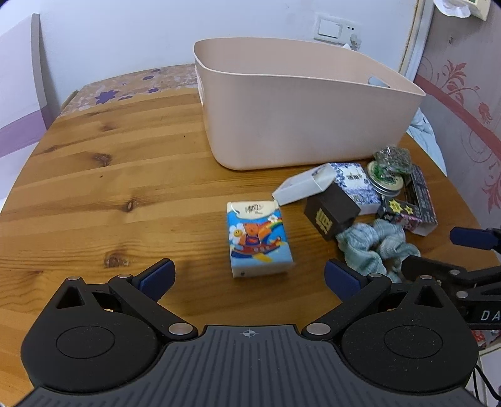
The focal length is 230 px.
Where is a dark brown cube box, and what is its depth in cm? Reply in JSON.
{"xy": [331, 214], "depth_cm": 19.2}
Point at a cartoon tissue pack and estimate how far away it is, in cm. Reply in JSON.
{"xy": [257, 237], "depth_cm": 18.3}
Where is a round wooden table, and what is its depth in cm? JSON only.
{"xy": [109, 175], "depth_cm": 25.0}
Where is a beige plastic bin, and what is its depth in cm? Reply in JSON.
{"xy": [300, 115], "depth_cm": 20.2}
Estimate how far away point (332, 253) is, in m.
0.203
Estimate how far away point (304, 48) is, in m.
0.322
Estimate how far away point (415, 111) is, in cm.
23.3
